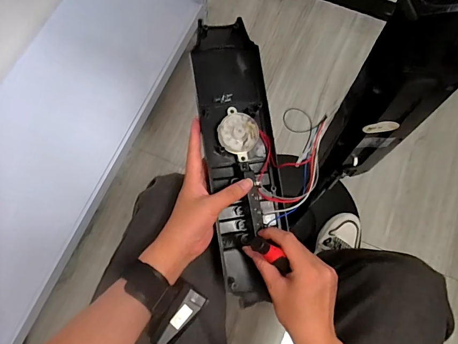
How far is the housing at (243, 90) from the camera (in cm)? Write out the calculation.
Opposite edges: (220, 25), (263, 302)
Physical size ≈ 35.6 cm
Size in the image = √((263 − 220)² + (302 − 25)²) = 280 px
Focal length ≈ 360 px
Depth = focal length × physical size ÷ size in the image = 360 × 35.6 ÷ 280 = 45.8 cm
